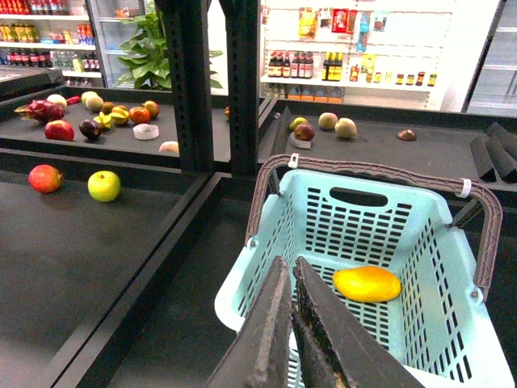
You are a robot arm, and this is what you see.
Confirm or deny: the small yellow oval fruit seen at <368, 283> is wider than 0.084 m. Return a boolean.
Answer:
false
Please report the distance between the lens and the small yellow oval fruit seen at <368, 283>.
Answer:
about 0.568 m
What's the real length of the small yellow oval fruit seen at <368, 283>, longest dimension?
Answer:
about 0.115 m
